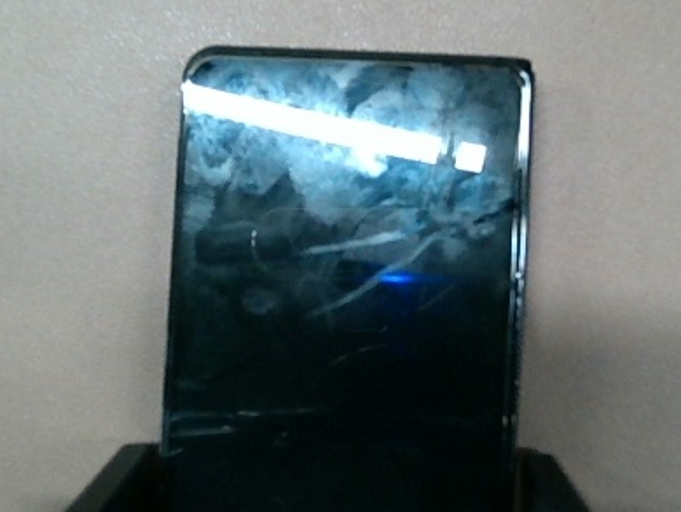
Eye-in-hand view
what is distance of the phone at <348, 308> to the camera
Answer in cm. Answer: 13.5 cm.
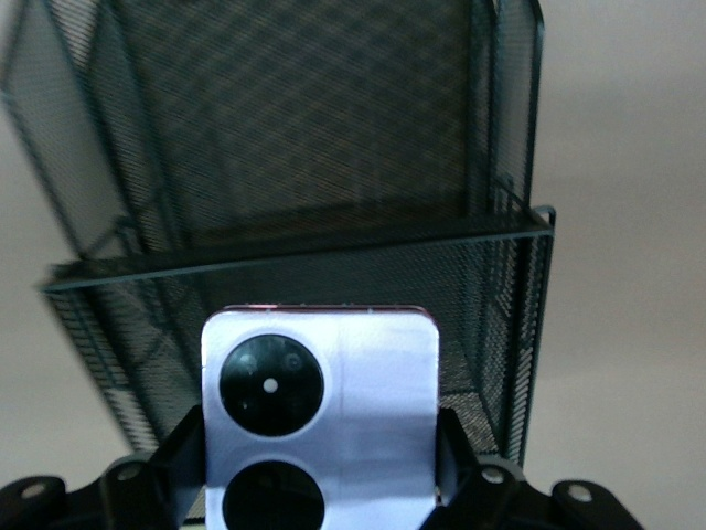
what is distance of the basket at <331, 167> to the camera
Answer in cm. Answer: 33.7 cm.
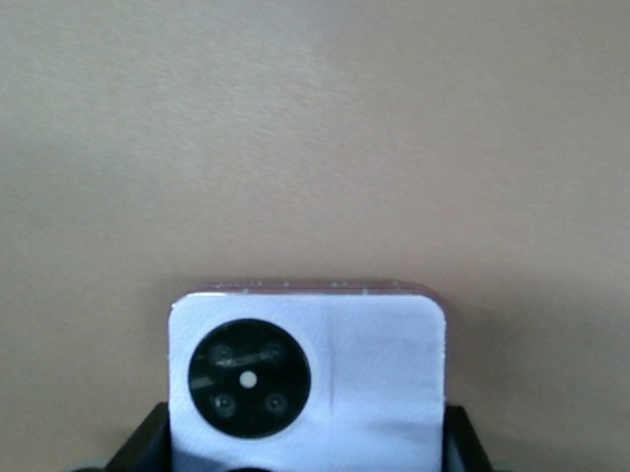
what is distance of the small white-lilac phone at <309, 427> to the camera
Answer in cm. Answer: 13.5 cm.
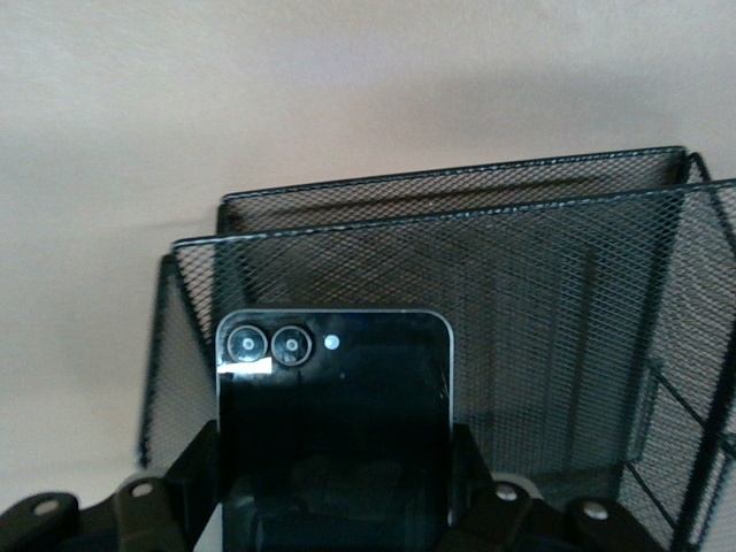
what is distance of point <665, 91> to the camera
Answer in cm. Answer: 21.9 cm.
